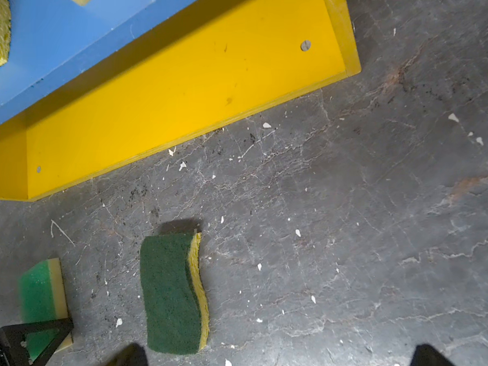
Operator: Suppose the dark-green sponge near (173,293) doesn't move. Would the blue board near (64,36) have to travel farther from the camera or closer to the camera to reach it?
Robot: farther
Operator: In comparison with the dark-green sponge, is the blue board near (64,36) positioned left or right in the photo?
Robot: left
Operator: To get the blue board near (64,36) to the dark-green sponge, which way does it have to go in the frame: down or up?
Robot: down
